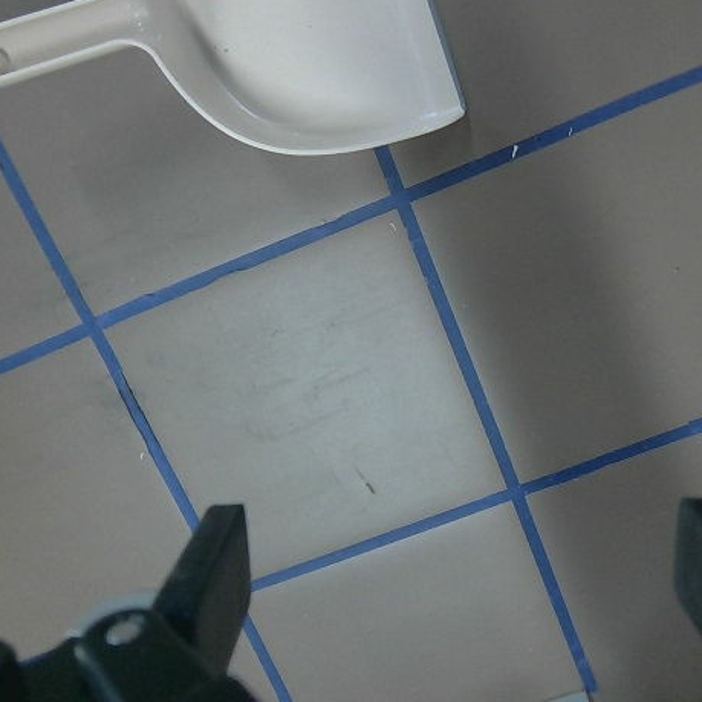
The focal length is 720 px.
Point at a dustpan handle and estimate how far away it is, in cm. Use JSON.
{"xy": [16, 51], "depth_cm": 39.3}
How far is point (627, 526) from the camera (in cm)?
55.1
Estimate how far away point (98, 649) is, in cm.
9.2
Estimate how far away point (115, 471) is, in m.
0.542
